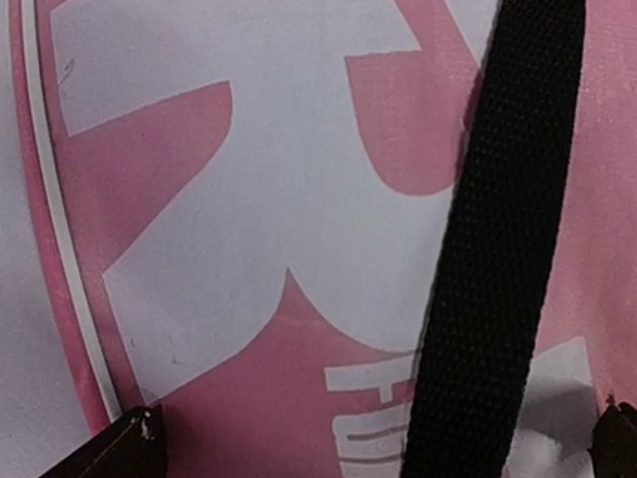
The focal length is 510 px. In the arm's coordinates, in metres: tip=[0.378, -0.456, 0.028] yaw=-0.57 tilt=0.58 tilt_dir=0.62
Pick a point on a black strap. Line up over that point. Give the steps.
Black strap: at (496, 256)
Where the gripper would land: (372, 431)
Error right in the picture ≈ 0.026 m
Error up in the picture ≈ 0.038 m
Picture right, in the arm's axes = (cos(yaw), sin(yaw)) = (cos(-0.57), sin(-0.57)) = (0.842, -0.540)
Picture up, in the arm's axes = (-sin(yaw), cos(yaw)) = (0.540, 0.842)
Move = error right × picture right + error up × picture up = 0.026 × (0.842, -0.540) + 0.038 × (0.540, 0.842) = (0.042, 0.018) m
Goal = tip + move = (0.378, -0.456) + (0.042, 0.018) = (0.420, -0.438) m
Distance to move = √(0.042² + 0.018²) = 0.046 m
Lined up already (within 0.02 m)? 0.046 ≥ 0.02, so no
